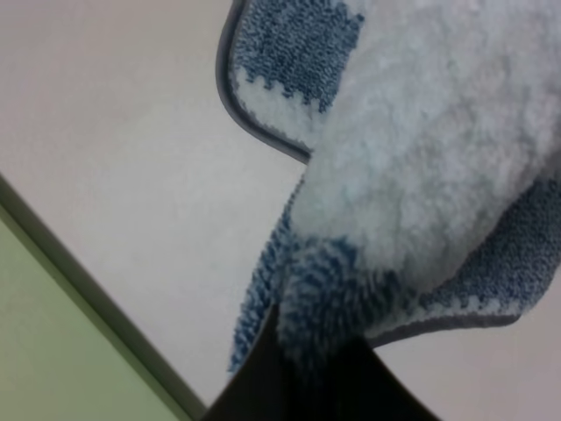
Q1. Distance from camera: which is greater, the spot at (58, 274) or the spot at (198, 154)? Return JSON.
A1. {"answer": "spot at (58, 274)"}

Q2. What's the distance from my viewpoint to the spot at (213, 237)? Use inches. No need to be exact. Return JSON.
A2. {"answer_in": 11}

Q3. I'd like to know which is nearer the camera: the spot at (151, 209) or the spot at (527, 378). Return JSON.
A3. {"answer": "spot at (527, 378)"}

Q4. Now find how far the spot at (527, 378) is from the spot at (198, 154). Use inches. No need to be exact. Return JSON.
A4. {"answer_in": 7}

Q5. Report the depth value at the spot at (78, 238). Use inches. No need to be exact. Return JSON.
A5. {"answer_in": 12}

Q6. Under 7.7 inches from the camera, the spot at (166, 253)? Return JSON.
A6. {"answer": false}

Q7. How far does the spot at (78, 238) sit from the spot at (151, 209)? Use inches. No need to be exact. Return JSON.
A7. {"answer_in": 2}

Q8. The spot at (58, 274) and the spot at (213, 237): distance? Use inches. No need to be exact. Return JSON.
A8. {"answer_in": 4}

